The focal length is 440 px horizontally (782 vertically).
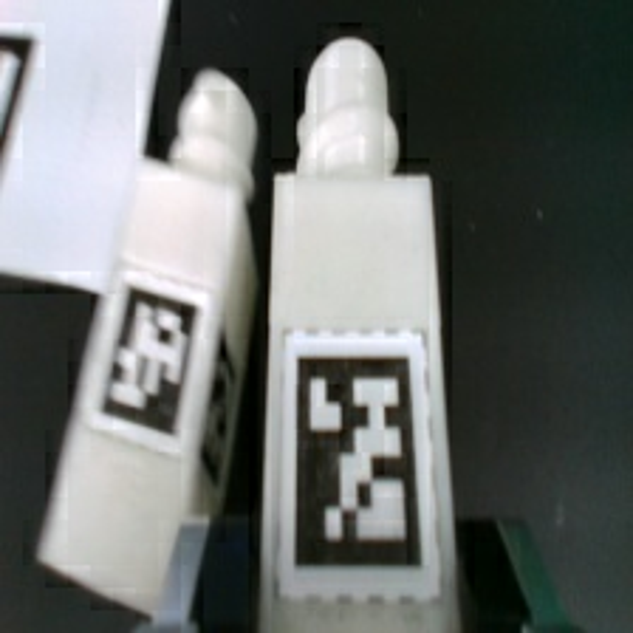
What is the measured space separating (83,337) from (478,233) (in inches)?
5.22

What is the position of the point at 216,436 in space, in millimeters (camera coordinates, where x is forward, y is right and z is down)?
(121, -28, 19)

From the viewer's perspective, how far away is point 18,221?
155 mm

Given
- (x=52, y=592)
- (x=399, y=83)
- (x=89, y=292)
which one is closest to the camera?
(x=52, y=592)

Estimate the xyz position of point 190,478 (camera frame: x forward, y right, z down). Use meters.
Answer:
(0.104, -0.030, 0.022)

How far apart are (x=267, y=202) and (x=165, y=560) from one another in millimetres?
80

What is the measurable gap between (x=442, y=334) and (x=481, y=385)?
0.049 ft

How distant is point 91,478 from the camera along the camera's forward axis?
0.10 metres

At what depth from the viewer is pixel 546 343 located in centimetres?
14.3

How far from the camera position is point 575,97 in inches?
6.58

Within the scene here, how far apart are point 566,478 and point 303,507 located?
3.78 inches

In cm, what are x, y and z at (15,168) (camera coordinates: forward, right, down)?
(16.0, -11.0, -2.9)

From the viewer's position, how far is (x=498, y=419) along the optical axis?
13.7cm

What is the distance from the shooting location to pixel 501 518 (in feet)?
0.43

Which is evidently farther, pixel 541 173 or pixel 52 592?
pixel 541 173

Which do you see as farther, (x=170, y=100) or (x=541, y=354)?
(x=170, y=100)

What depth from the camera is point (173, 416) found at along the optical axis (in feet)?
0.35

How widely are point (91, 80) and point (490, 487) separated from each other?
0.532 ft

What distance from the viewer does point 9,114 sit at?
167mm

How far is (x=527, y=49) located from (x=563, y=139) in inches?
1.01

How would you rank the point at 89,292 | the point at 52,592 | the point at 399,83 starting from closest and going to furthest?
the point at 52,592 < the point at 89,292 < the point at 399,83

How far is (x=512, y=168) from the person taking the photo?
6.28 inches

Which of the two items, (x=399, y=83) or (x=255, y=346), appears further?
(x=399, y=83)
